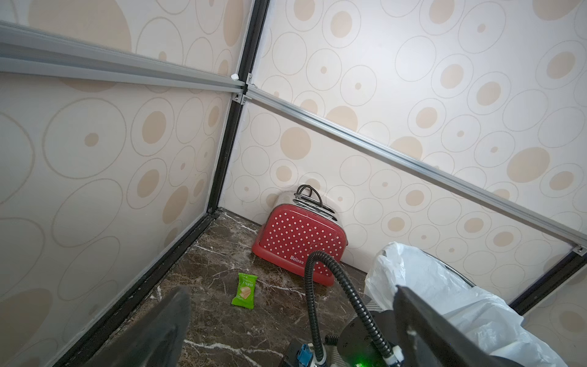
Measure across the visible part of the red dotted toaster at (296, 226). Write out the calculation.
Actual size: about 24.2 cm
Edge pixels: (270, 214), (344, 249)
Size in the image = sqrt((344 - 270)^2 + (249 - 214)^2) = 82 px
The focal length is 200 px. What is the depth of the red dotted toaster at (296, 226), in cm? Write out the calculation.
Depth = focal length * actual size / size in the image = 200 * 24.2 / 82 = 59.0 cm
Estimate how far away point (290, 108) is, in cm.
63.9
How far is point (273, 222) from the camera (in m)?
0.608
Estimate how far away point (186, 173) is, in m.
0.550
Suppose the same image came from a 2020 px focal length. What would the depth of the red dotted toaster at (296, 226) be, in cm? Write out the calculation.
Depth = focal length * actual size / size in the image = 2020 * 24.2 / 82 = 596.1 cm
